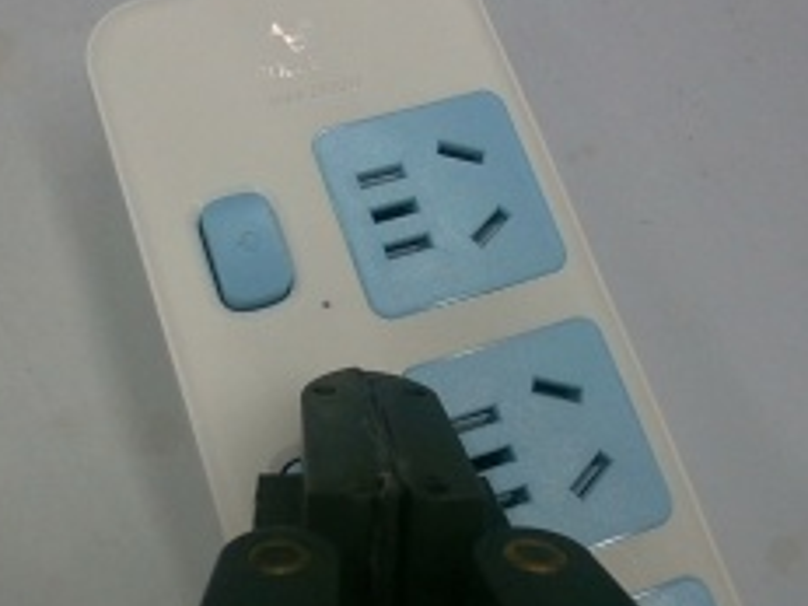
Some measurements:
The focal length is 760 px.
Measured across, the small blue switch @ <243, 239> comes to 12 mm.
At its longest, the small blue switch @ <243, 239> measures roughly 18 mm.
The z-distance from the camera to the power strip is 119 mm.
